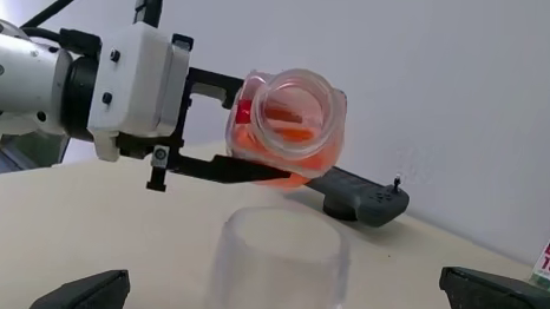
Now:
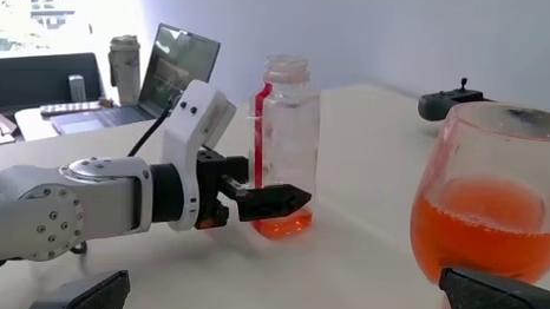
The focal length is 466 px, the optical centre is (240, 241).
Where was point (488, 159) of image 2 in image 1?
[256, 279]
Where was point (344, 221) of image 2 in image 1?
[185, 293]
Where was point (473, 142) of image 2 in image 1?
[243, 262]
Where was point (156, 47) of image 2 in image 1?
hidden
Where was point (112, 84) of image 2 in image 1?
out of view
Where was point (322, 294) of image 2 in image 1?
out of view
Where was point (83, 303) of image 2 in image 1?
on the gripper
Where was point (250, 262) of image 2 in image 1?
out of view
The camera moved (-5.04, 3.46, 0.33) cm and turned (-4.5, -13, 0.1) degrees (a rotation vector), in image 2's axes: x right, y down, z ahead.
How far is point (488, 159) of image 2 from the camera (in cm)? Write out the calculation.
Match in image 1: (256, 279)
Lens distortion: small
Without the rotation = (256, 279) rotated by (4.5, 13, -0.1) degrees = (364, 243)
Parallax in x = 364 - 488 = -124 px
Pixels from centre = 364 - 240 = 124 px
Depth = (focal length * move right - pixels from centre * move ahead) / parallax = (466 * (-5.04) - 124 * 0.33) / (-124) = (-2348.64 - 40.92) / (-124) = -2389.56 / (-124) = 19.3 cm
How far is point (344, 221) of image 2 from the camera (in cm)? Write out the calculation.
Match in image 1: (185, 293)
Lens distortion: small
Without the rotation = (185, 293) rotated by (4.5, 13, -0.1) degrees = (291, 256)
Parallax in x = 291 - 344 = -53 px
Pixels from centre = 291 - 240 = 51 px
Depth = (focal length * move right - pixels from centre * move ahead) / parallax = (466 * (-5.04) - 51 * 0.33) / (-53) = (-2348.64 - 16.83) / (-53) = -2365.47 / (-53) = 44.6 cm
